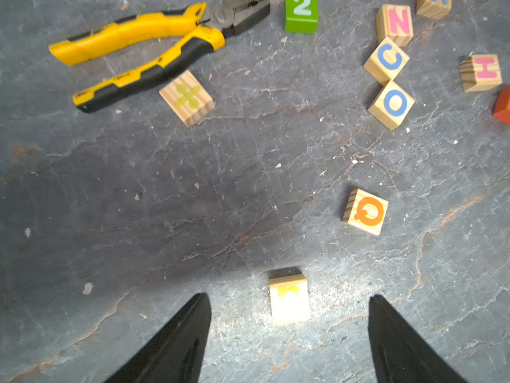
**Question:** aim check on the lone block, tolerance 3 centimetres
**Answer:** no

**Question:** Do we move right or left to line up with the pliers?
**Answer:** left

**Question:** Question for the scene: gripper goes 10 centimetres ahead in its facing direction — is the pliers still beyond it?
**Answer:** yes

